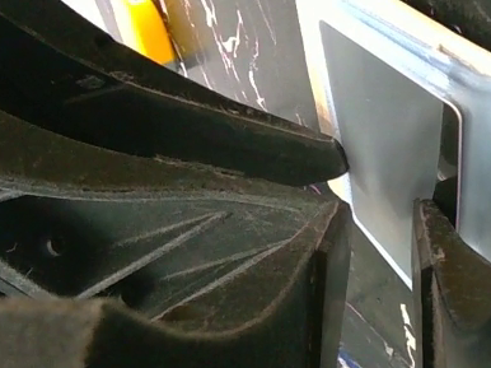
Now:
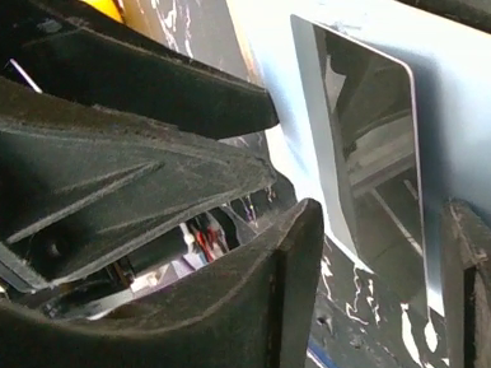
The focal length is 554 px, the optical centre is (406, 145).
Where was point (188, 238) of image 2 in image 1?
hidden
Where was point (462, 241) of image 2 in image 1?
on the gripper
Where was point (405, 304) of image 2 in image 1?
out of view
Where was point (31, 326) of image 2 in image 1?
on the gripper
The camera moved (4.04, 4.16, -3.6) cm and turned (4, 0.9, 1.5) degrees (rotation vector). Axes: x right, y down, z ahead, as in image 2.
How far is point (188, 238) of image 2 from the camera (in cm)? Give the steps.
Same point in image 1: hidden, so can't triangulate
Estimated depth ≈ 45.1 cm
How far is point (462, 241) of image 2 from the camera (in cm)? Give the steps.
Same point in image 1: it moves with the camera, so can't triangulate
Estimated depth ≈ 10.8 cm
